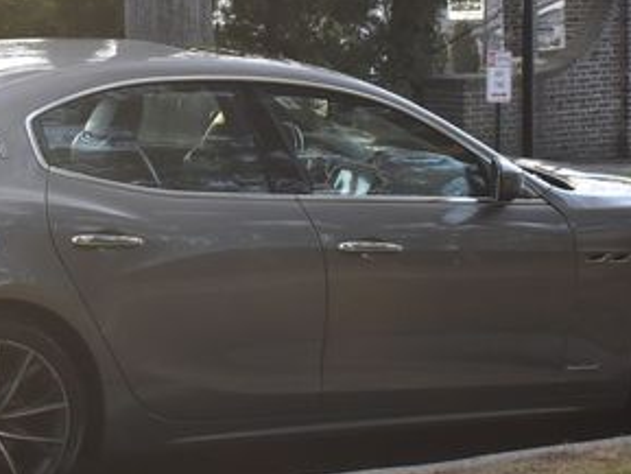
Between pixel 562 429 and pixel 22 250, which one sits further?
pixel 562 429

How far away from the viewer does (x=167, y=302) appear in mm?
5832

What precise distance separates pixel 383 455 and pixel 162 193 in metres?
1.56

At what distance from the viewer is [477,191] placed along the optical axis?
6630mm

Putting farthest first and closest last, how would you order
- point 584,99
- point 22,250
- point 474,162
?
1. point 584,99
2. point 474,162
3. point 22,250

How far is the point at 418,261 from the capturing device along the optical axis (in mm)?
6353

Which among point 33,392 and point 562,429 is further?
point 562,429

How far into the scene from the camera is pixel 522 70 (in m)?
24.7

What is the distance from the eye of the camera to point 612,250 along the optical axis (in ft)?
22.3

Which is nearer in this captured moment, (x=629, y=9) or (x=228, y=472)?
(x=228, y=472)

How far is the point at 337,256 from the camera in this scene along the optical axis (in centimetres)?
617

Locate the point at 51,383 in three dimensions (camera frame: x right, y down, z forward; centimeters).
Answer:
(-85, 47, 566)

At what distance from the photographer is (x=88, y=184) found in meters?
5.84

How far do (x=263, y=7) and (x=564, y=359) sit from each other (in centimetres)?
1781

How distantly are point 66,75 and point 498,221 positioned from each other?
1694 mm

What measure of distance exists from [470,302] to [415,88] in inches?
772

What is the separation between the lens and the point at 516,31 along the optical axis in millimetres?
34142

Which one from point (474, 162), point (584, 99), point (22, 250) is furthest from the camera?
point (584, 99)

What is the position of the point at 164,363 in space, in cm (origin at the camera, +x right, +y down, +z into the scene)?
(-50, 42, 586)

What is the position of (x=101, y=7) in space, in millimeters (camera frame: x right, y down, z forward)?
(-2898, -3111, 23894)

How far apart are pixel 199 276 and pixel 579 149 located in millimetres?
20987

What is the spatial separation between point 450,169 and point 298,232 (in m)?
0.79

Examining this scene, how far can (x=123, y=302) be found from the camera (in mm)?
5748
